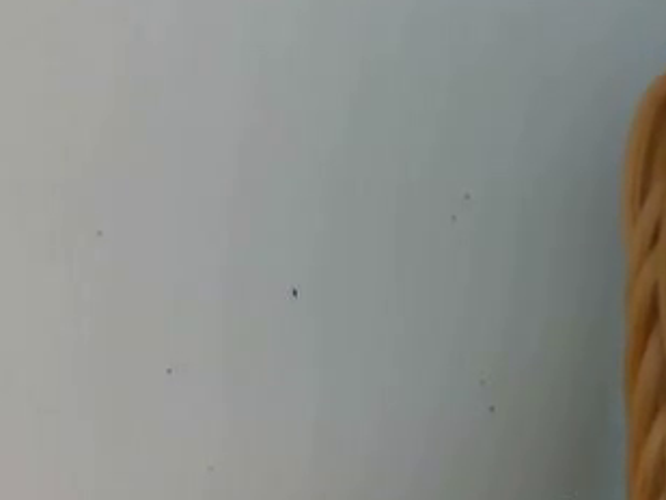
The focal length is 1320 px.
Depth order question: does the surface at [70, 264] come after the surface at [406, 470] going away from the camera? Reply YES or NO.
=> NO.
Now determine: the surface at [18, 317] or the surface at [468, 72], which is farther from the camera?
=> The surface at [468, 72].
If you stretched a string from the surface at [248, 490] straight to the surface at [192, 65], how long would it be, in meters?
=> About 0.07 m.
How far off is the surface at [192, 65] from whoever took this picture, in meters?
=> About 0.23 m.
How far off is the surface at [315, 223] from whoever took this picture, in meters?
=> About 0.24 m.
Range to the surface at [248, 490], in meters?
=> About 0.23 m.
